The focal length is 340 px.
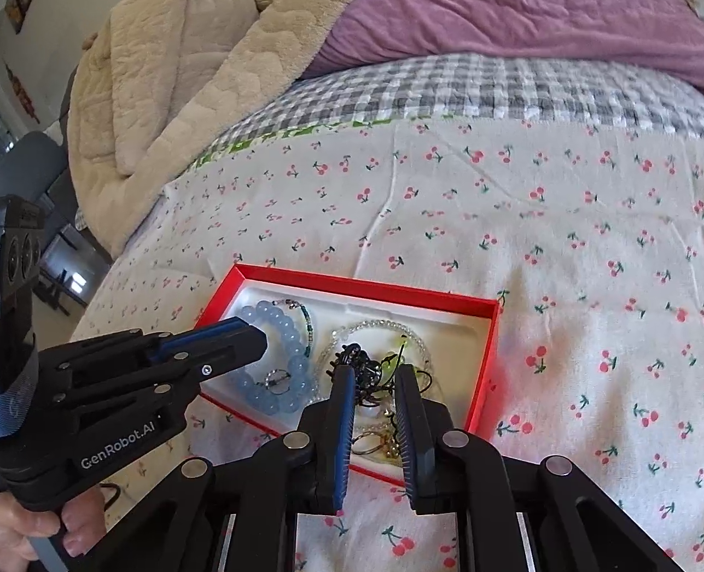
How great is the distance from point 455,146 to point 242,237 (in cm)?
21.8

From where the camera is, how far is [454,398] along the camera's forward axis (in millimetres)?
144

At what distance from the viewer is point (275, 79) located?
0.476 m

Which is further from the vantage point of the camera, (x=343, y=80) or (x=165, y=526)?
(x=343, y=80)

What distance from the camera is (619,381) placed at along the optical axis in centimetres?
13.8

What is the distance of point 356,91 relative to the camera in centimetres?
37.1

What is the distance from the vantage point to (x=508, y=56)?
1.211 feet

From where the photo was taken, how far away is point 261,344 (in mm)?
172

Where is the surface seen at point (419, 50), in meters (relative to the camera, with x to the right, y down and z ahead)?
(0.097, -0.365, 0.421)

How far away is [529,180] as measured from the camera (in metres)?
0.245

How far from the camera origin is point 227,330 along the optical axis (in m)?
0.170

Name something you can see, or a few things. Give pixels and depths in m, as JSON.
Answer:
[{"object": "beige blanket", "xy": [183, 53], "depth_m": 0.566}, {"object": "grey checked cover", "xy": [484, 86], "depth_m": 0.305}]

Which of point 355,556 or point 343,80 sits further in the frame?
point 343,80

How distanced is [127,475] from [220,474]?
24.9 cm

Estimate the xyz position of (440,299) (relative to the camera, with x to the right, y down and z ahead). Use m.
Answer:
(0.044, 0.007, 0.162)

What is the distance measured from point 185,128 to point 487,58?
1.676 ft

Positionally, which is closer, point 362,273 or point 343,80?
point 362,273

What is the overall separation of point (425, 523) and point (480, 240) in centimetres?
18.1
